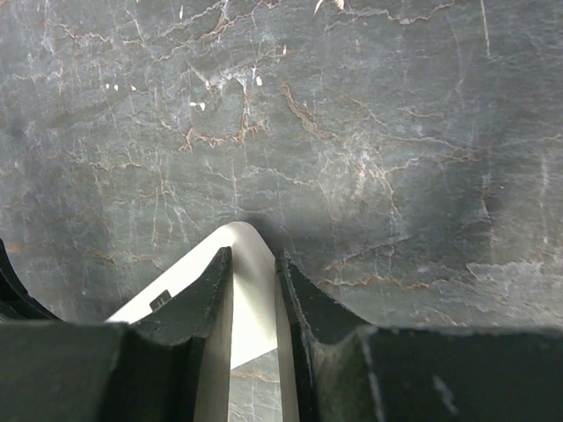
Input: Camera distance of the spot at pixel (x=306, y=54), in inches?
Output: Its depth is about 5.7 inches.
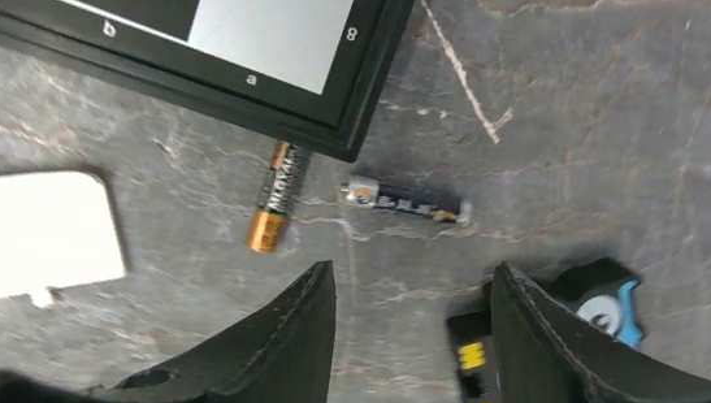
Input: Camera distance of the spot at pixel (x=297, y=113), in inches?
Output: Its depth is about 6.2 inches.
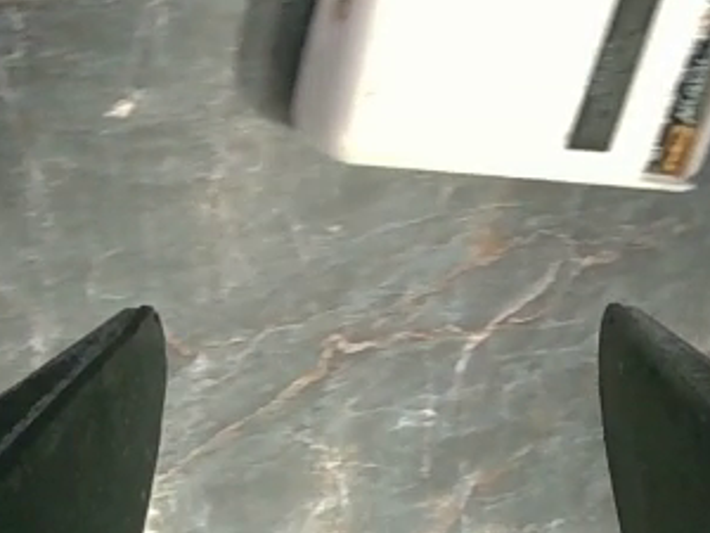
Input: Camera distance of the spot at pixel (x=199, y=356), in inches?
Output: Its depth is about 8.1 inches.
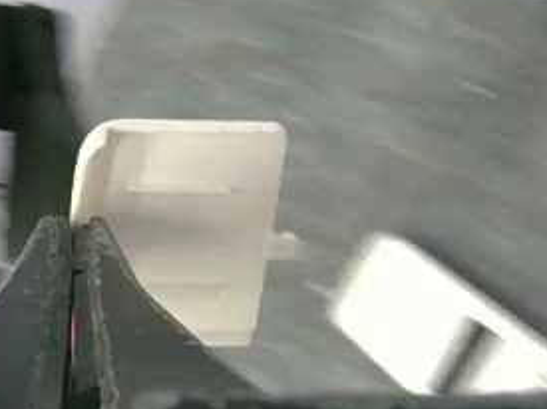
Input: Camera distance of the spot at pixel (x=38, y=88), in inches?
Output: Its depth is about 11.7 inches.
